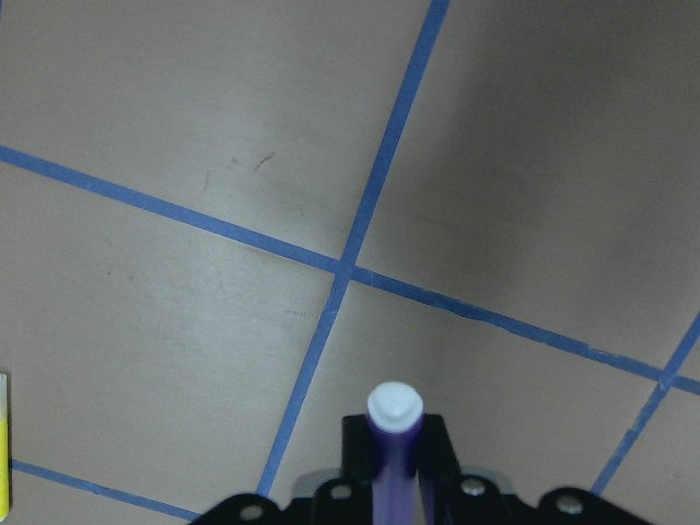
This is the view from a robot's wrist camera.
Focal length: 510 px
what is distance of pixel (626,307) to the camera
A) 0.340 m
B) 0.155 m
A) 0.340 m
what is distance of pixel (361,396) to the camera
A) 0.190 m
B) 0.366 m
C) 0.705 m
B) 0.366 m
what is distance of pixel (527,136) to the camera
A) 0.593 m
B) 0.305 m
B) 0.305 m
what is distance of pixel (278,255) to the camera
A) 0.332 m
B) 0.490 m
A) 0.332 m
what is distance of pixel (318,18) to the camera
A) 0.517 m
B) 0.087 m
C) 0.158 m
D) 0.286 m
D) 0.286 m
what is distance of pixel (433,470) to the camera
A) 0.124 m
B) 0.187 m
A) 0.124 m
